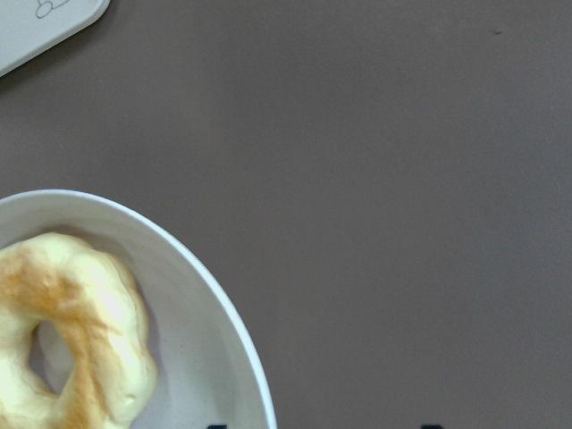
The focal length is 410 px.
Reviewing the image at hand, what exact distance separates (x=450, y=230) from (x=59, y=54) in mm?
337

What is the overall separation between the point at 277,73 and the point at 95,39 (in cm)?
16.4

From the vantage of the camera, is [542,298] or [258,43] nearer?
[542,298]

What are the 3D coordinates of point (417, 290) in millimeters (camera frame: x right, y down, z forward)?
(79, 46, 250)

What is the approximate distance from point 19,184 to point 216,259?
0.658 ft

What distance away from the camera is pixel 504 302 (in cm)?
23.4

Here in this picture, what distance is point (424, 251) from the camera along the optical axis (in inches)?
9.82

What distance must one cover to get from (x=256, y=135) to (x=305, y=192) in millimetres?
54

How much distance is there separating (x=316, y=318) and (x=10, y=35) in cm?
35.7

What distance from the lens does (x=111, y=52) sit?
12.94 inches

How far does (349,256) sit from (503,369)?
107mm

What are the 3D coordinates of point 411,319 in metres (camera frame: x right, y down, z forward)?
(0.075, 0.065, 0.251)

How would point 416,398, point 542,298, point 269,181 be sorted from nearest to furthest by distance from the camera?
point 542,298 < point 416,398 < point 269,181

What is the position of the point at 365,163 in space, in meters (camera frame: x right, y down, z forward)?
(0.049, -0.032, 0.262)

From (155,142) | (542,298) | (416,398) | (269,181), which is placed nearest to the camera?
(542,298)

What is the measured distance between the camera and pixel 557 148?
229mm

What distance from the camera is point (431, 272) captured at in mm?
248

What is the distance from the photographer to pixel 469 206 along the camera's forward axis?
24.2 cm

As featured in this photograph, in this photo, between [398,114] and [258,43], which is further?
[258,43]

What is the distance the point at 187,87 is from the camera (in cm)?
30.6

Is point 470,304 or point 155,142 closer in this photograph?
point 470,304

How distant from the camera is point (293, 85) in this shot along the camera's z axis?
27.9 centimetres

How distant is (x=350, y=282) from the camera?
0.864 feet
